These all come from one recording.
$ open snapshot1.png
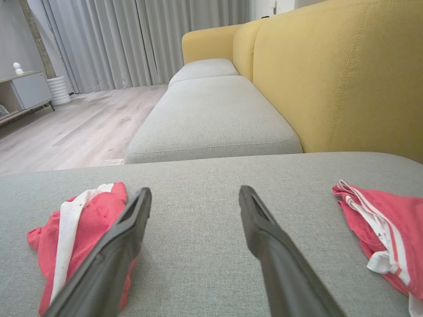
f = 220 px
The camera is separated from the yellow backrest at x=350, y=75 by 21 in.
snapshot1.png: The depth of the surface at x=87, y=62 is 135 in.
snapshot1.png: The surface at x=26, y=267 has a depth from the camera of 10 in.
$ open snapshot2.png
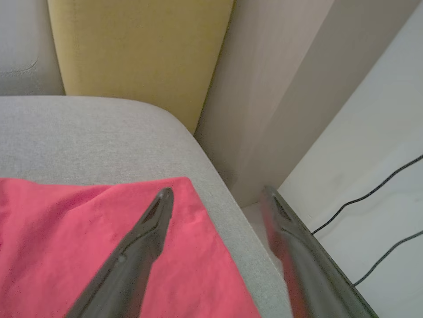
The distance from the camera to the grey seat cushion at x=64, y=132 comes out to 11 in.
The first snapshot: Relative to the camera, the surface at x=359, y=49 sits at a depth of 20 in.
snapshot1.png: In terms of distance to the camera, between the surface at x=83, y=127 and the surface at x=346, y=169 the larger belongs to the surface at x=83, y=127.
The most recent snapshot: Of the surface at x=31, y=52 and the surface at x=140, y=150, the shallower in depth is the surface at x=140, y=150.
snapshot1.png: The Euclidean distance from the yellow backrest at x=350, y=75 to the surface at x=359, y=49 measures 2 in.
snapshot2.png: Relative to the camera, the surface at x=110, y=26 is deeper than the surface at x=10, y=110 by 3 in.
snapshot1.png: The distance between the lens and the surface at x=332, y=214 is 13 in.
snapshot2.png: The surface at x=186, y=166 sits 12 in from the camera.
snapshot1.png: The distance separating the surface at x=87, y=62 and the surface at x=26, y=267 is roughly 157 in.
